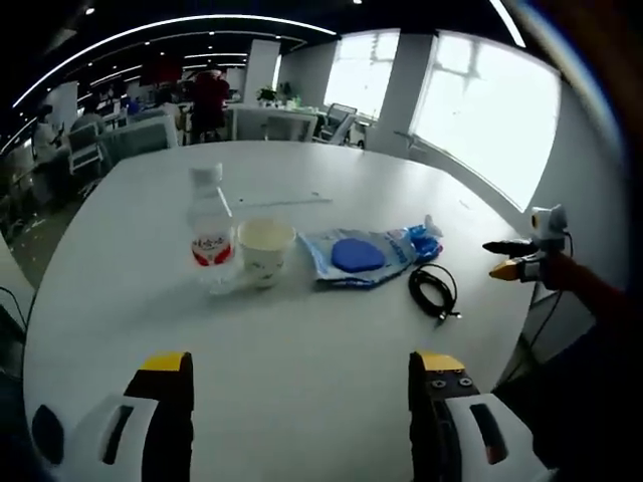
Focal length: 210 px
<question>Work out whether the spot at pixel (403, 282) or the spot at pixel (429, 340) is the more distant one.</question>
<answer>The spot at pixel (403, 282)</answer>
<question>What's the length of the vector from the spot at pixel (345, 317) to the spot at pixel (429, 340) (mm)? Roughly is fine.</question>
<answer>140 millimeters</answer>
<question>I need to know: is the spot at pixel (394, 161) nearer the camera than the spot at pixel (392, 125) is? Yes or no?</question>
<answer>Yes</answer>
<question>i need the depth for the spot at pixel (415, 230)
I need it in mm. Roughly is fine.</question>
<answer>433 millimeters</answer>
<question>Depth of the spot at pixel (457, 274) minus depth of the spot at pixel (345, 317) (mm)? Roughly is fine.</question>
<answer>102 millimeters</answer>
